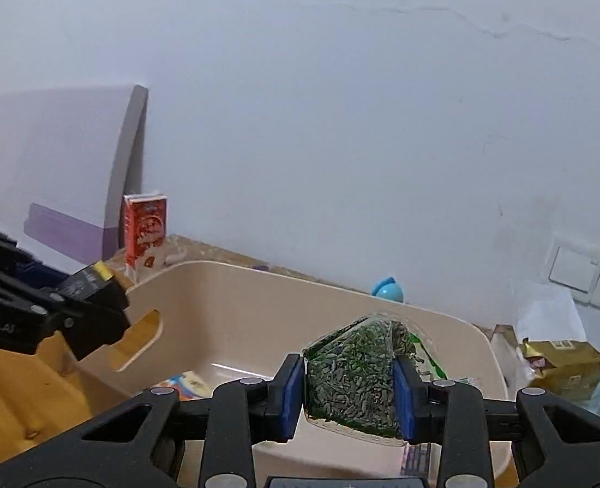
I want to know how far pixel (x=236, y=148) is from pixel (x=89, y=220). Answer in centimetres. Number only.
36.9
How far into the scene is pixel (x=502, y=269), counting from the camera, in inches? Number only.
21.9
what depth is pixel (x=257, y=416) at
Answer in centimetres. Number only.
9.2
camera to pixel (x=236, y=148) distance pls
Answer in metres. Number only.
0.711
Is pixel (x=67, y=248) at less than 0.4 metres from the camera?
No
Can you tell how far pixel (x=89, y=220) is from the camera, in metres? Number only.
0.797
